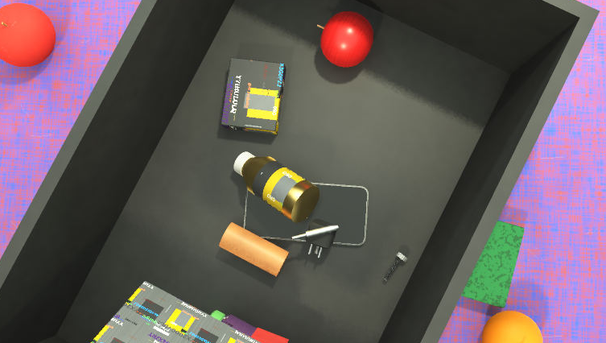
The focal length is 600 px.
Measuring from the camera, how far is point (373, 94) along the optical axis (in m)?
0.791

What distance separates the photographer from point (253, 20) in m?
0.807

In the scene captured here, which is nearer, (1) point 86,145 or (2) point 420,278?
(1) point 86,145

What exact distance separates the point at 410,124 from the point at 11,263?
1.614 ft

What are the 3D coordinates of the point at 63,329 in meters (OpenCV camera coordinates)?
(-0.311, 0.206, 0.782)

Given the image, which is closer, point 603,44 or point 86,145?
point 86,145

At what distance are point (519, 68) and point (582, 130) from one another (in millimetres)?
122

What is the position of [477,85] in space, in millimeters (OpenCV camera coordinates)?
(228, -112, 786)

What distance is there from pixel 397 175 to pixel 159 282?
1.111 feet

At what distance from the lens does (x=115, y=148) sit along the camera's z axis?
670 millimetres

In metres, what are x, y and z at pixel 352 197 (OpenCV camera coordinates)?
(0.063, 0.034, 0.772)

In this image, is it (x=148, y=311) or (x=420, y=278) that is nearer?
(x=148, y=311)

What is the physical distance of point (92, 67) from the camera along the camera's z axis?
0.814 m

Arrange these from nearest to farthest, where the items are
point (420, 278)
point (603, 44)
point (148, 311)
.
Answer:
point (148, 311)
point (420, 278)
point (603, 44)

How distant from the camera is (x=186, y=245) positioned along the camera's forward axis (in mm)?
784

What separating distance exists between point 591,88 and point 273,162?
424mm

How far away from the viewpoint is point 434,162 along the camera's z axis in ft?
2.558

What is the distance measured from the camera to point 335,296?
2.528 ft

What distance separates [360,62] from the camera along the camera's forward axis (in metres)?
0.795

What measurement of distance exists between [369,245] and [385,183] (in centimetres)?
8.3

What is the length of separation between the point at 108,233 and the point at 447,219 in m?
0.431

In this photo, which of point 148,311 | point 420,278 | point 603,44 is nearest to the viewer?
point 148,311

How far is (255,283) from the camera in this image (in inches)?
30.56
